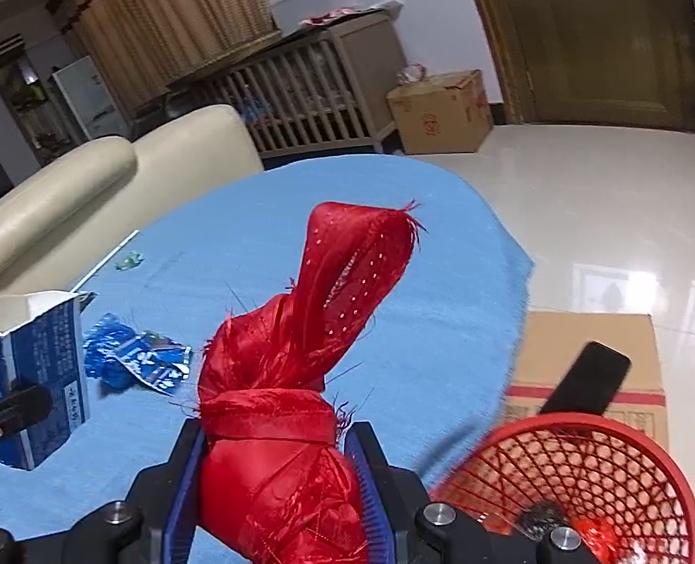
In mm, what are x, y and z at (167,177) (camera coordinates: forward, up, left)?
(1011, 273, 445)

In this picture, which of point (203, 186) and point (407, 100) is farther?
point (407, 100)

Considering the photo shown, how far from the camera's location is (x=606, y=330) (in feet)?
1.690

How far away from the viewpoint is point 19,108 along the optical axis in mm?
3412

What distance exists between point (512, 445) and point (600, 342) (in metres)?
0.274

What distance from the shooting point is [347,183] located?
2.365 ft

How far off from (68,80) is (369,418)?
4896 millimetres

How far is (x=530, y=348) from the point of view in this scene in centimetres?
53.9

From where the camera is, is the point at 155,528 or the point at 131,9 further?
the point at 131,9

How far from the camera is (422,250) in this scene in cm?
48.8

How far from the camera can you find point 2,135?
10.837 feet

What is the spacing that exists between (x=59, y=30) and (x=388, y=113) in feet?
13.597

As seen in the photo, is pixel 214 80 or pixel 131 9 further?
pixel 131 9

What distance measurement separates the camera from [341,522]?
84 mm

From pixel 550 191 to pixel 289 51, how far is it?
1481 millimetres

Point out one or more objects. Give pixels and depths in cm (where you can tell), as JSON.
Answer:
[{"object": "basket", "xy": [640, 497]}, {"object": "cardboard box", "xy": [618, 332], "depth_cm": 50.6}]

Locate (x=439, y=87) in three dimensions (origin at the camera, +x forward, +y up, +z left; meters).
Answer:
(2.120, 1.028, -0.520)

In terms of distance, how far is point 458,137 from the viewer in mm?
2215
